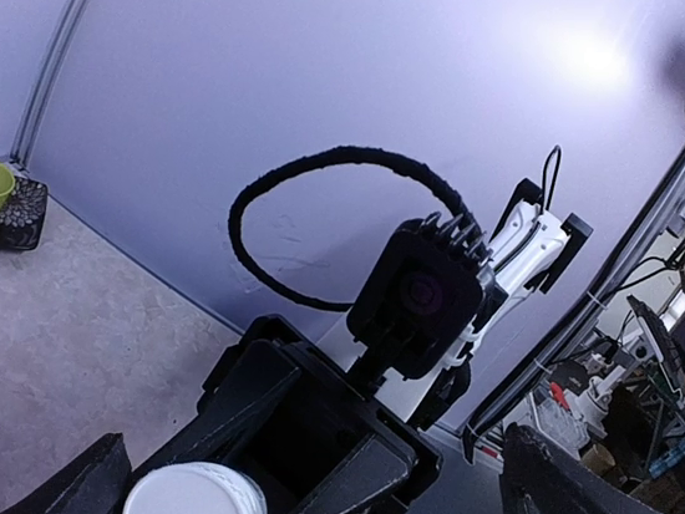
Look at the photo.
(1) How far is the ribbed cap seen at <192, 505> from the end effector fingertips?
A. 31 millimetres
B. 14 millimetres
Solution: A
